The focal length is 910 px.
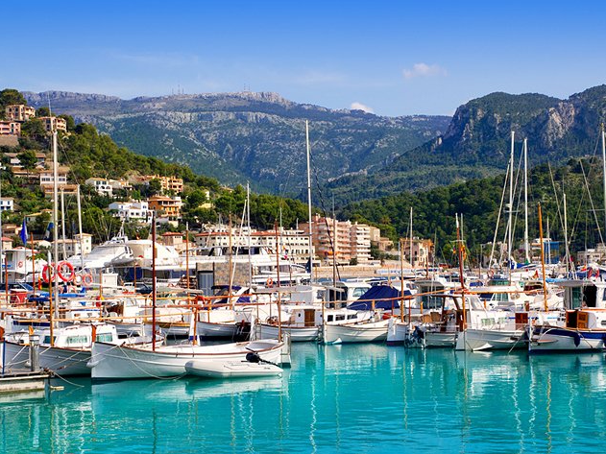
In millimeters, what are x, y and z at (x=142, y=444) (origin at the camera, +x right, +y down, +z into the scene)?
(-3976, 5406, 22541)

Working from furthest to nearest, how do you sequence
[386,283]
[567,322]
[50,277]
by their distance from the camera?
[386,283]
[567,322]
[50,277]

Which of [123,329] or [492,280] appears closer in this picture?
[123,329]

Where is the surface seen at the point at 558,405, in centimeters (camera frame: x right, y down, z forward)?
(766, 536, 2748)

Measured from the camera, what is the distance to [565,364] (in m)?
35.2

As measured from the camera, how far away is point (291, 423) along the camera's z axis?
25.1 metres

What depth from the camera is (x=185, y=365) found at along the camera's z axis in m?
30.9

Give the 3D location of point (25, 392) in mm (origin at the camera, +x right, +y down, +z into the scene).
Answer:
(-8550, 5090, 27946)

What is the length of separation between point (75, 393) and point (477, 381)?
13.6 meters

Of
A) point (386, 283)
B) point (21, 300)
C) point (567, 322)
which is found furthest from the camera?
point (386, 283)

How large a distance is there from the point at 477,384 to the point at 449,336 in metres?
8.11

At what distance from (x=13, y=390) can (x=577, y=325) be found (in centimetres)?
2251

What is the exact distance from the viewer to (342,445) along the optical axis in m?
22.2

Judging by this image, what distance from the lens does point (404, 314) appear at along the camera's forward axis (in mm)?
46689

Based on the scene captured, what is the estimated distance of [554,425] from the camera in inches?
966

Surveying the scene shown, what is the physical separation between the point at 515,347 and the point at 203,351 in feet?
46.9

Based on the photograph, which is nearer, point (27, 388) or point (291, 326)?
point (27, 388)

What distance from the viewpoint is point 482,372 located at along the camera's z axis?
33429 millimetres

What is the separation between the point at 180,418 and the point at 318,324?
57.3 feet

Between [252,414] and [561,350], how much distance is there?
53.8ft

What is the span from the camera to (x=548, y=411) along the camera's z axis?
26531 millimetres

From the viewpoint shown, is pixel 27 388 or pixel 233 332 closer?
pixel 27 388

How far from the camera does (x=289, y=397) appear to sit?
94.7 ft
